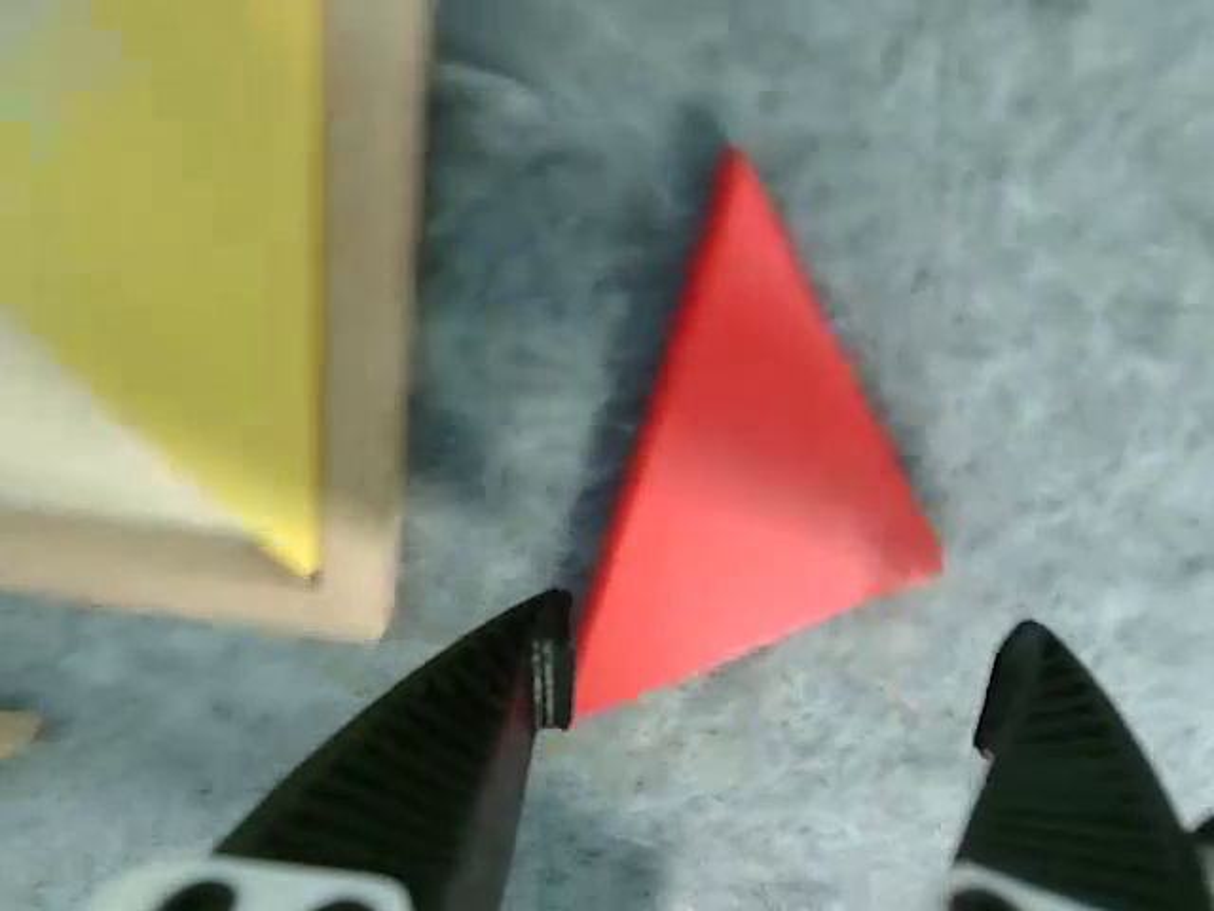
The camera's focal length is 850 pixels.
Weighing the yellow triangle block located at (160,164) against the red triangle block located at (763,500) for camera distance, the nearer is the yellow triangle block.
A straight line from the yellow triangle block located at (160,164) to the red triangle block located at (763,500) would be 86 millimetres long.
